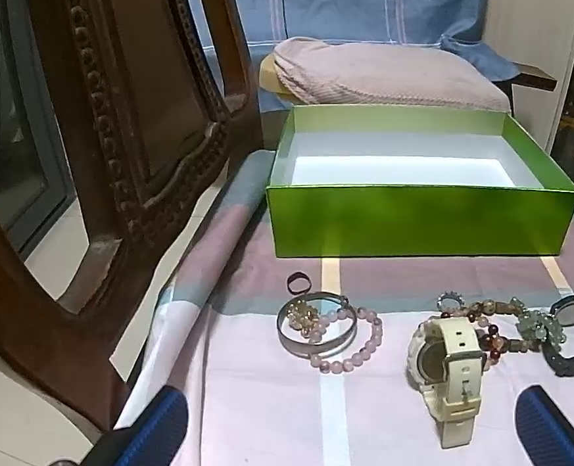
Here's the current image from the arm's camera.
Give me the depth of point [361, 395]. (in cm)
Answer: approx. 24.1 cm
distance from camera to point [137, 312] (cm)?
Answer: approx. 25.1 cm
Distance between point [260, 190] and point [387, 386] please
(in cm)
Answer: approx. 23.4 cm
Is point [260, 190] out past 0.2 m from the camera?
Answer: yes
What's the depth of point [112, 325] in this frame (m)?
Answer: approx. 0.214 m
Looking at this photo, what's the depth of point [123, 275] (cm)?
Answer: approx. 22.9 cm
